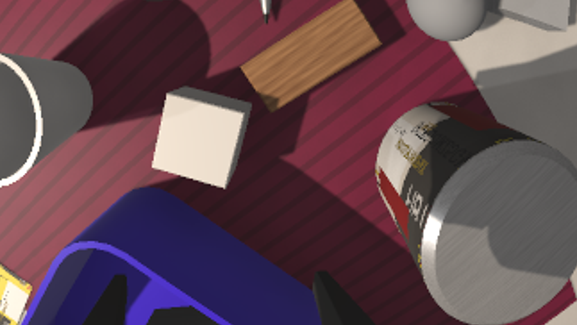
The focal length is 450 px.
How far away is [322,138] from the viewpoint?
254 millimetres

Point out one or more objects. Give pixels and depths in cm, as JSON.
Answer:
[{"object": "cup", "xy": [4, 113], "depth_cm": 22.4}, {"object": "can", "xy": [483, 211], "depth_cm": 14.7}, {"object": "bin", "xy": [211, 288], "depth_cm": 20.6}, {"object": "block", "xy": [200, 134], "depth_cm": 21.5}]

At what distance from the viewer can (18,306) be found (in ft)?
0.95

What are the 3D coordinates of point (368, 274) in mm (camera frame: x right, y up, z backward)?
(52, -68, -275)

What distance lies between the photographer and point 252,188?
262 mm

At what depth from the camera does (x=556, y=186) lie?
0.14 metres

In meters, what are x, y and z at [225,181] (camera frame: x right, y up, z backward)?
(-0.031, -0.009, -0.220)

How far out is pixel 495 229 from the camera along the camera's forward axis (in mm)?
149

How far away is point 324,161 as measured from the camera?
0.845 ft

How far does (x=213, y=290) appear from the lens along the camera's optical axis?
20.6cm

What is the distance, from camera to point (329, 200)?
263mm

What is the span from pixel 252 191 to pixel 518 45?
0.602ft

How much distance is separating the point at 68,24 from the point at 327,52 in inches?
6.01
